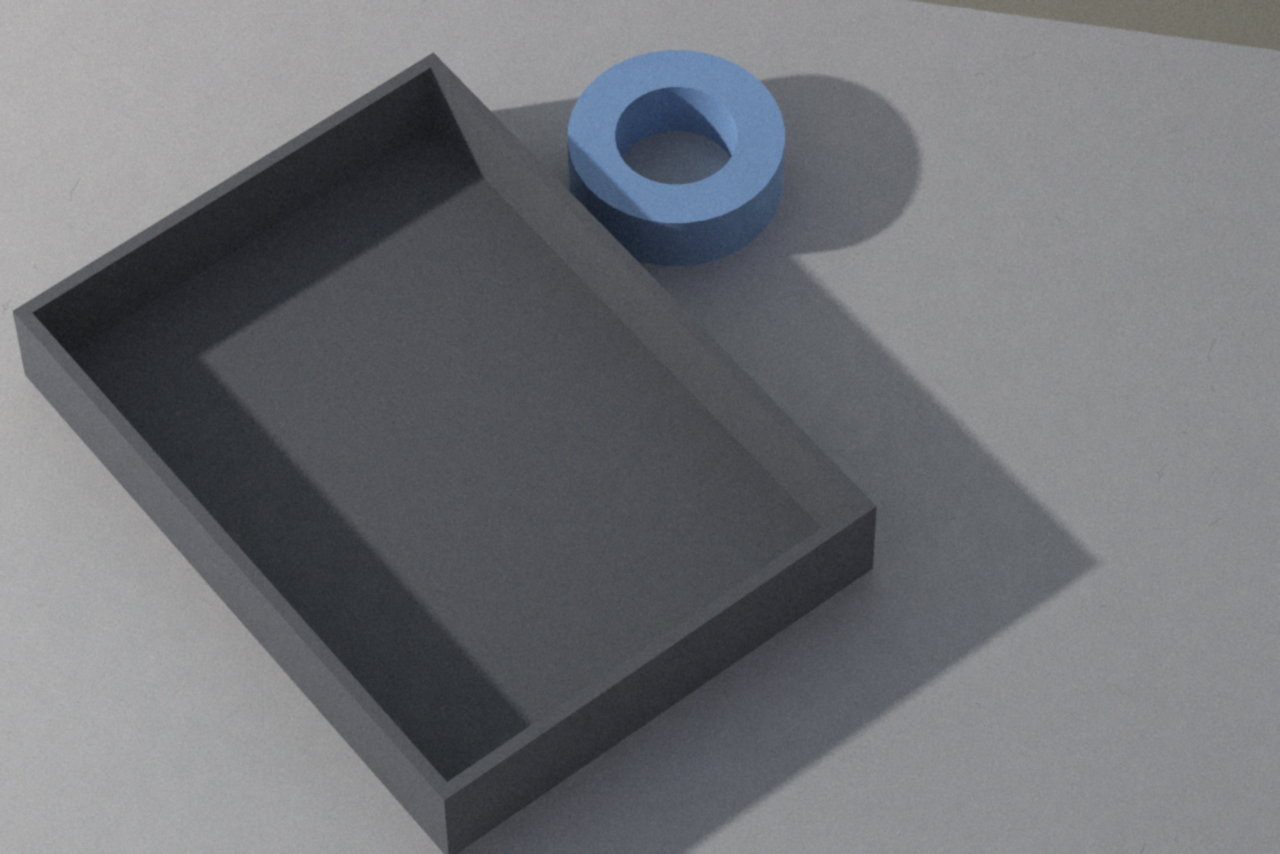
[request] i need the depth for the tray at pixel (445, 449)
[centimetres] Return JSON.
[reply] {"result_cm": 124}
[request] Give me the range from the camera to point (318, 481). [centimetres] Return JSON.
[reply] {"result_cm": 123}
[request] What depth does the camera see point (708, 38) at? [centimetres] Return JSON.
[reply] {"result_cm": 131}
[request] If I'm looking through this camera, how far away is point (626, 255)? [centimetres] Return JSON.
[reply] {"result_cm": 124}
